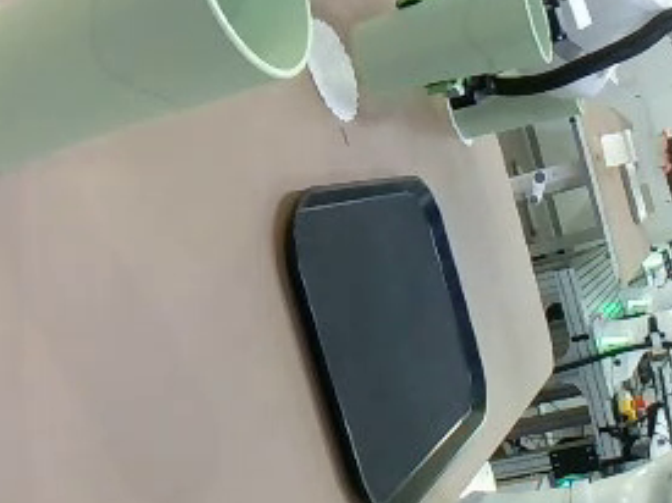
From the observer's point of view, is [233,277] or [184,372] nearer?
[184,372]

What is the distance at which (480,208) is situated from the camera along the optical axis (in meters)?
1.102

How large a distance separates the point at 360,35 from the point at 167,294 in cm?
38.2

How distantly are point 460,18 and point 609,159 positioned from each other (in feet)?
6.562

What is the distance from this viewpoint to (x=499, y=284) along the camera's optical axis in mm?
1095

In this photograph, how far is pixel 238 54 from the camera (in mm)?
306

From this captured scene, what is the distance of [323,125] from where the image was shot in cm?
74.2

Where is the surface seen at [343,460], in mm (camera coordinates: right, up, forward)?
(4, -150, 629)

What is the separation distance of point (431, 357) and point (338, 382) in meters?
0.219

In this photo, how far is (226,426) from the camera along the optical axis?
1.677ft

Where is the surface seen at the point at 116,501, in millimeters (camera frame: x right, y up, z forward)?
(-109, -119, 413)

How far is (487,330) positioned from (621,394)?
1855 millimetres

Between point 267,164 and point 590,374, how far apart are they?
7.098 ft

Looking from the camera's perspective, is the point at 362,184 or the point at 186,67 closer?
the point at 186,67

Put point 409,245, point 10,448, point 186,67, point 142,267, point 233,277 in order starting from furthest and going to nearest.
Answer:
point 409,245
point 233,277
point 142,267
point 10,448
point 186,67

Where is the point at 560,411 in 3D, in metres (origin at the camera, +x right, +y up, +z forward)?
(0.752, -0.535, 2.878)

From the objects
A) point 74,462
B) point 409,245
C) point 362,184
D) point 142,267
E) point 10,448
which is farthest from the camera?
point 409,245

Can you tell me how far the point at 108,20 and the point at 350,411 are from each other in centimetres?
41.0

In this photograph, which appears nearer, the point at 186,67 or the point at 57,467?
the point at 186,67

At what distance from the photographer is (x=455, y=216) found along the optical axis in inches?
39.79

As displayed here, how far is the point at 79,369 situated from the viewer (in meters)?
0.416

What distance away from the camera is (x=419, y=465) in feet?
2.402

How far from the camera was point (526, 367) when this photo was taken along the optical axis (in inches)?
44.47
